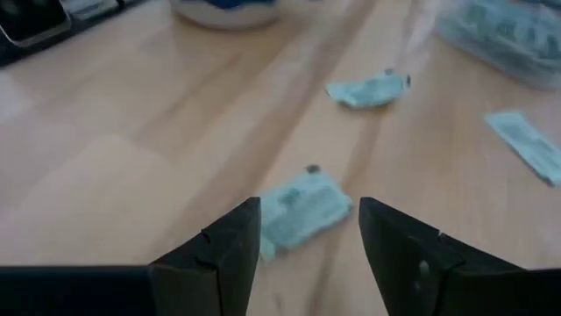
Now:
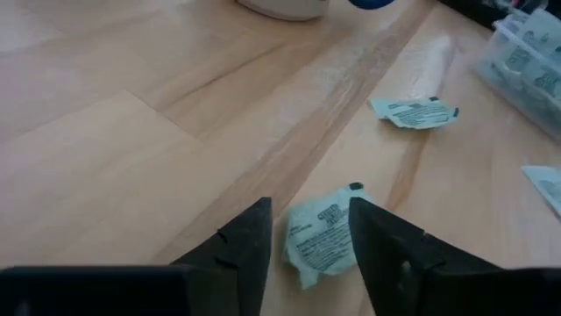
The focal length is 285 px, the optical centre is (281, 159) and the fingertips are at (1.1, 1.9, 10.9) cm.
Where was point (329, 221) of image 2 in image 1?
[288, 203]
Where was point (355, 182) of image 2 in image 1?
[311, 164]
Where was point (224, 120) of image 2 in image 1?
[192, 137]
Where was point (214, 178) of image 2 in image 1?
[188, 187]
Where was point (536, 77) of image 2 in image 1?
[497, 24]
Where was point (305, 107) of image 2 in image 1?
[264, 108]
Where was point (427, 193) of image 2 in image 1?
[384, 162]
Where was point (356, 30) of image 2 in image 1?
[312, 22]
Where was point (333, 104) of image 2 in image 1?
[290, 99]
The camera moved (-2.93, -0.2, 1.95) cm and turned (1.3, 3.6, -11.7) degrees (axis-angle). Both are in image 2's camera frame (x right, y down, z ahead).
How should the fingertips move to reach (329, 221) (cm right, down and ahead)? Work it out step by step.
In image 1: (288, 203)
Lens distortion: small
With the camera's turn undone = (288, 203) rotated by (-1.3, -3.6, 11.7) degrees = (260, 208)
Shift in x = 260 - 329 = -69 px
Pixels from centre = 260 - 281 = -21 px
Depth = (focal length * move right - pixels from centre * move ahead) / shift = (285 * (-2.93) - (-21) * 1.95) / (-69) = (-835.05 - (-40.95)) / (-69) = -794.1 / (-69) = 11.5 cm
Right of the camera = (x - centre x) * depth / focal length = (329 - 281) * 11.5 / 285 = 1.9 cm
Down from the camera = (y - centre y) * depth / focal length = (221 - 159) * 11.5 / 285 = 2.5 cm
Offset = (right, down, depth) - fingertips = (1.9, 2.5, 11.5) - (1.1, 1.9, 10.9) = (0.8, 0.6, 0.6) cm
Between the fingers? yes
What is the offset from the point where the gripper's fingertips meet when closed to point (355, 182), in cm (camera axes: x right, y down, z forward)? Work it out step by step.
In image 1: (311, 164)
Lens distortion: small
With the camera's turn undone = (311, 164) rotated by (-1.3, -3.6, 11.7) degrees = (291, 175)
Shift in x = 291 - 355 = -64 px
Pixels from centre = 291 - 281 = 10 px
Depth = (focal length * move right - pixels from centre * move ahead) / shift = (285 * (-2.93) - 10 * 1.95) / (-64) = (-835.05 - 19.5) / (-64) = -854.55 / (-64) = 13.4 cm
Right of the camera = (x - centre x) * depth / focal length = (355 - 281) * 13.4 / 285 = 3.5 cm
Down from the camera = (y - centre y) * depth / focal length = (182 - 159) * 13.4 / 285 = 1.1 cm
Offset = (right, down, depth) - fingertips = (3.5, 1.1, 13.4) - (1.1, 1.9, 10.9) = (2.4, -0.8, 2.5) cm
Between the fingers? no
